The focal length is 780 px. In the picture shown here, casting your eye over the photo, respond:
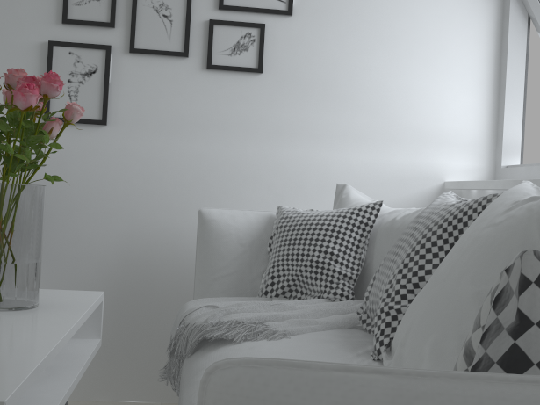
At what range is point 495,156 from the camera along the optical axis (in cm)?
315

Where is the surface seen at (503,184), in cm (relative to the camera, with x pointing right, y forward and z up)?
(76, 252, 6)

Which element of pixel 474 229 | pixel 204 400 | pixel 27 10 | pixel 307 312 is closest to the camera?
pixel 204 400

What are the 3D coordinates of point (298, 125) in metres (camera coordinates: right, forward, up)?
(0.12, 3.07, 0.31)

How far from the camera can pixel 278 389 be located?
1.04 ft

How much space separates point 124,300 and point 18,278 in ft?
3.68

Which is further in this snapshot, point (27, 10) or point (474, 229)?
point (27, 10)

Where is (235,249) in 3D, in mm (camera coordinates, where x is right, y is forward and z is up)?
(-120, 2748, -166)

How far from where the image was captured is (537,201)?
1.53 meters

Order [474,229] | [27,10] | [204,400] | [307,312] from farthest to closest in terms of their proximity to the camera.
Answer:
[27,10]
[307,312]
[474,229]
[204,400]

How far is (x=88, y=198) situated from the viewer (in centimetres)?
300

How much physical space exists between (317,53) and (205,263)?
3.14 feet

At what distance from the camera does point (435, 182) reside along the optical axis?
3.13m

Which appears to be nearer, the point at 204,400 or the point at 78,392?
the point at 204,400

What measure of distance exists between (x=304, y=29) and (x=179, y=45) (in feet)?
1.62

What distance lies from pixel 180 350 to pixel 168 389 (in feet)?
3.01

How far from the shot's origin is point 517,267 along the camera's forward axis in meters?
0.38

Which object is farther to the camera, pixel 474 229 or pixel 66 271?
pixel 66 271

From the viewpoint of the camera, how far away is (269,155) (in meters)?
3.06

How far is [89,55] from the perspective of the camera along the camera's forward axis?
9.78 feet

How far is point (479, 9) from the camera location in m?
3.13

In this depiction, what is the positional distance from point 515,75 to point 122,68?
1556mm

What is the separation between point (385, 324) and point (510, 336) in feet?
4.92
